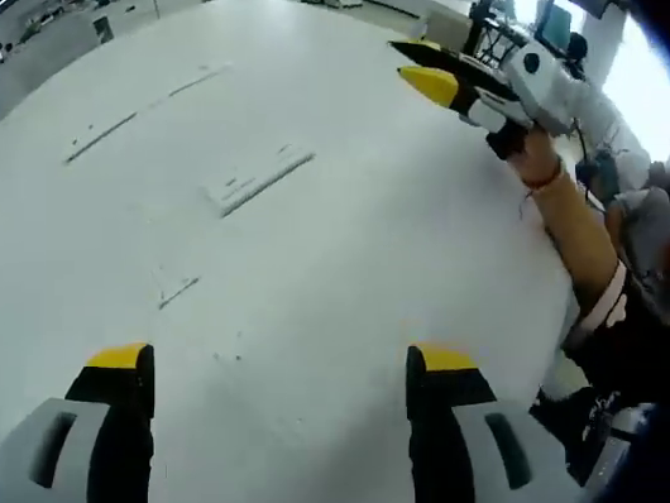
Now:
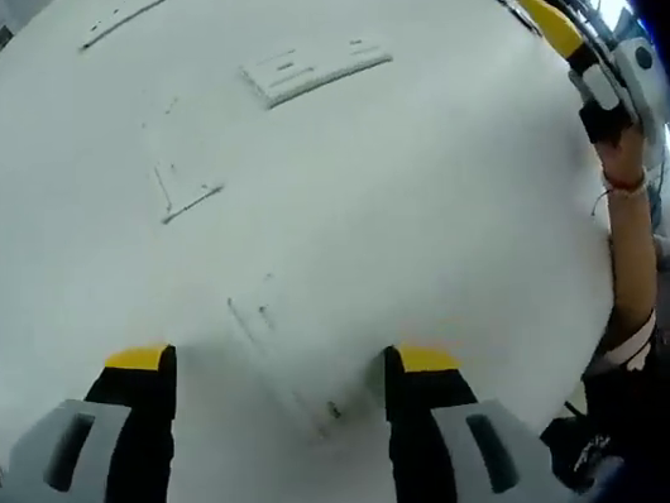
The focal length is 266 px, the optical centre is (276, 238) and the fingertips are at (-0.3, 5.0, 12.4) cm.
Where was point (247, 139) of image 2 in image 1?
[212, 243]
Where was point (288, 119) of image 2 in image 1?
[242, 222]
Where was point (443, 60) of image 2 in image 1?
[358, 142]
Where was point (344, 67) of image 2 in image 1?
[277, 172]
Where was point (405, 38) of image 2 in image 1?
[322, 133]
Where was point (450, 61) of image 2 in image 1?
[364, 141]
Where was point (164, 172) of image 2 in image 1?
[154, 269]
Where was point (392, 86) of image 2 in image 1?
[319, 178]
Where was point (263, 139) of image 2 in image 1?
[224, 241]
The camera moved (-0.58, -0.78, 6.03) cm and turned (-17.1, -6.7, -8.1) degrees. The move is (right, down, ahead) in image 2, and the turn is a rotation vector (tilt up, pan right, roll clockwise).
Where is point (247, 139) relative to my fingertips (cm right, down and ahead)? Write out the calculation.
Match in image 1: (212, 243)
Lens distortion: too large to triangulate
Estimated depth ≈ 14.9 cm
Right of the camera ≈ -1.7 cm
Down from the camera ≈ -5.8 cm
Offset = (right, down, depth) - fingertips = (-1.7, -5.8, 14.9) - (-0.3, 5.0, 12.4) = (-1.4, -10.8, 2.5) cm
Is that point where the fingertips would close? no
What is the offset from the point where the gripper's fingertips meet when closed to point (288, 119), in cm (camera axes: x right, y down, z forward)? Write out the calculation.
Match in image 1: (242, 222)
Lens distortion: too large to triangulate
Estimated depth ≈ 15.1 cm
Right of the camera ≈ 0.8 cm
Down from the camera ≈ -7.2 cm
Offset = (right, down, depth) - fingertips = (0.8, -7.2, 15.1) - (-0.3, 5.0, 12.4) = (1.1, -12.2, 2.7) cm
Is that point where the fingertips would close? no
